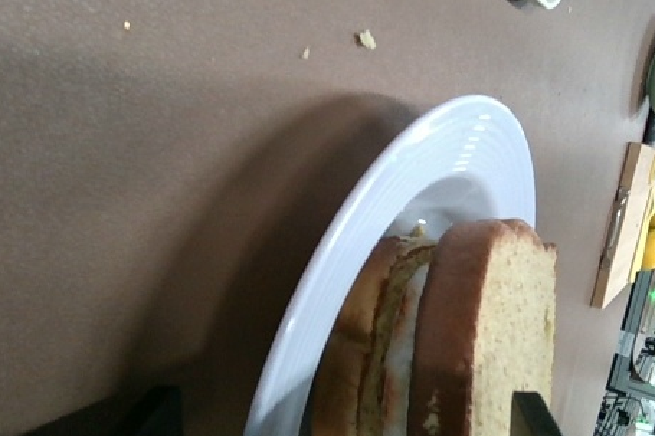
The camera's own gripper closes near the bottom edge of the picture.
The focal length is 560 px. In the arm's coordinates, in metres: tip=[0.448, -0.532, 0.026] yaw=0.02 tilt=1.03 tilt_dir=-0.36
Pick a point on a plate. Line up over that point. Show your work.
Plate: pixel (458, 167)
Where the gripper would land: (261, 380)
Offset right in the picture: about 0.076 m
Offset up in the picture: about 0.055 m
Picture right, in the arm's axes = (cos(yaw), sin(yaw)) = (cos(0.02), sin(0.02)) = (1.000, 0.020)
Picture up, in the arm's axes = (-sin(yaw), cos(yaw)) = (-0.020, 1.000)
Move = offset right * picture right + offset up * picture up = 0.076 * (1.000, 0.020) + 0.055 * (-0.020, 1.000) = (0.075, 0.057) m
Target = tip + move = (0.448, -0.532) + (0.075, 0.057) = (0.523, -0.475) m
Length of the move = sqrt(0.075^2 + 0.057^2) = 0.094 m
Lined up before the move (within 0.02 m)? 0.094 >= 0.02, so no
